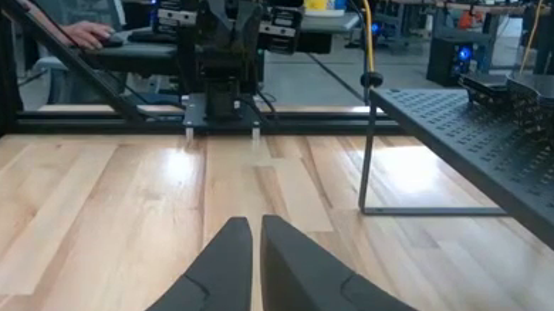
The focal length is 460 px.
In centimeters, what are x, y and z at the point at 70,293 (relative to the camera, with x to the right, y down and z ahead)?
(-16.9, 11.3, 35.7)

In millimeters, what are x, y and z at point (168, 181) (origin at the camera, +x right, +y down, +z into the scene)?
(-139, 33, 574)

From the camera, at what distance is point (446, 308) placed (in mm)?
383

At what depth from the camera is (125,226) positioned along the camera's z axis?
1.521ft

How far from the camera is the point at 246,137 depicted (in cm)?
75.3

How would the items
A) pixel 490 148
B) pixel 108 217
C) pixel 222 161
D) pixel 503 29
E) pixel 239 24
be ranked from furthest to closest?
pixel 503 29
pixel 222 161
pixel 239 24
pixel 108 217
pixel 490 148

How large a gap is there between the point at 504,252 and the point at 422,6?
601.8 centimetres

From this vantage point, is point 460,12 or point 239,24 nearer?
point 239,24

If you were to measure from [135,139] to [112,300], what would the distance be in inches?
15.85

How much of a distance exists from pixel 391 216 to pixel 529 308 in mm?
163

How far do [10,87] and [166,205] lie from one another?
1.270 feet

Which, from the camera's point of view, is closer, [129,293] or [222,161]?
[129,293]

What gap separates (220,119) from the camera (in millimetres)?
754

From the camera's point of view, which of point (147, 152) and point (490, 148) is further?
point (147, 152)

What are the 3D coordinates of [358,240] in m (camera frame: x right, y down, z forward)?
(0.078, 0.084, 0.471)

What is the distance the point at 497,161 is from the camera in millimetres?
313

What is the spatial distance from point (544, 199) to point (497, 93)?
6.59 inches

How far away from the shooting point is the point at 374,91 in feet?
1.589

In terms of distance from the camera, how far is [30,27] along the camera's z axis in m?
0.655

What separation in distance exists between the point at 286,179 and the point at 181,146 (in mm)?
188

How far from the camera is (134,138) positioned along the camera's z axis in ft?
2.357

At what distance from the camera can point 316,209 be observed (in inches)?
20.80

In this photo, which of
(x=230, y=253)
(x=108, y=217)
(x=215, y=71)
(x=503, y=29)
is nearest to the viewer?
(x=230, y=253)
